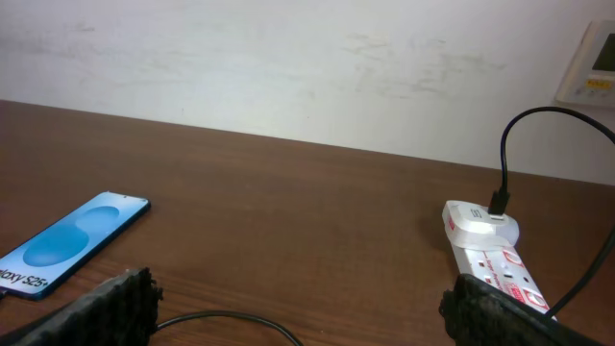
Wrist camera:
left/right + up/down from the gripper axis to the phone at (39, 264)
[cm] 25.6 cm to the left / 13.4 cm down
